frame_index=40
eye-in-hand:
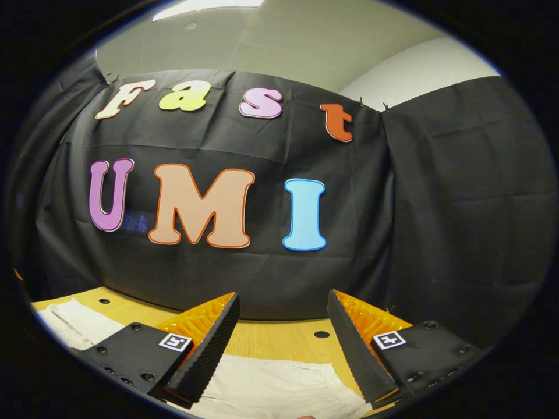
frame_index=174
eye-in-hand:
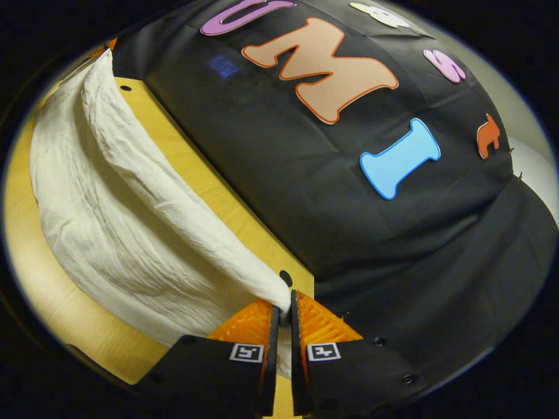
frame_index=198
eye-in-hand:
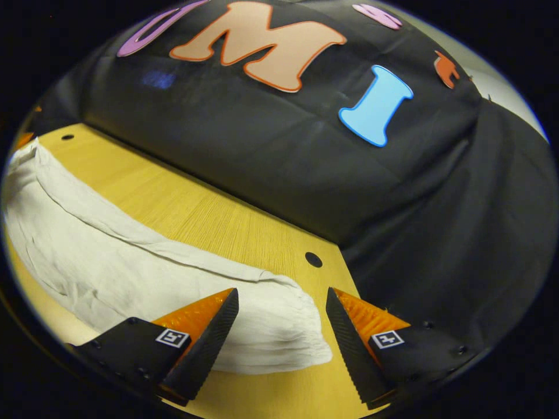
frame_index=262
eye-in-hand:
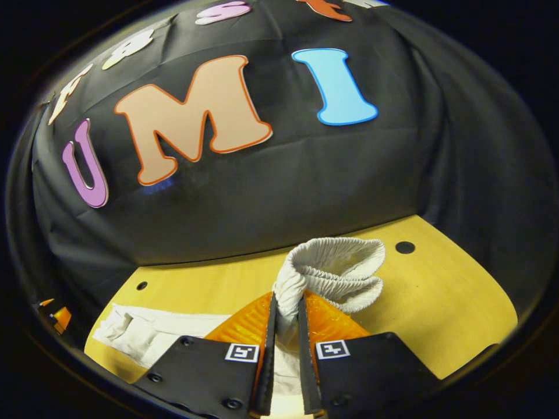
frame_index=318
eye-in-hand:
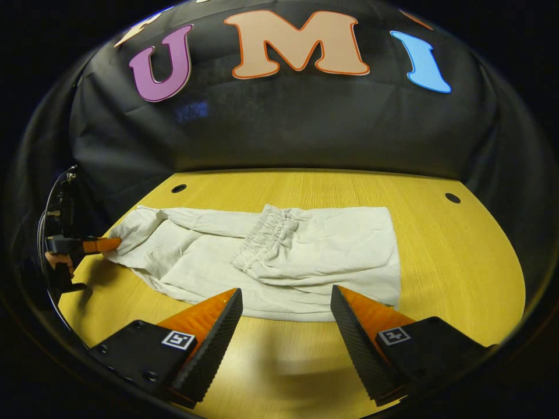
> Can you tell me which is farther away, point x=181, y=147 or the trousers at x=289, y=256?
Point x=181, y=147
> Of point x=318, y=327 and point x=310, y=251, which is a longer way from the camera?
Point x=310, y=251
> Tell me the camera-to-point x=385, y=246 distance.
About 25.6 centimetres
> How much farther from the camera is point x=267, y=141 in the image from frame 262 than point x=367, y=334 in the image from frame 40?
34.4 centimetres
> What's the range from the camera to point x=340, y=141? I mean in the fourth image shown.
About 42.2 centimetres
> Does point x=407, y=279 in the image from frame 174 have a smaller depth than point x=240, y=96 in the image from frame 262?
Nope
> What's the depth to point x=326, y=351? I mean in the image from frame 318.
About 15.4 centimetres
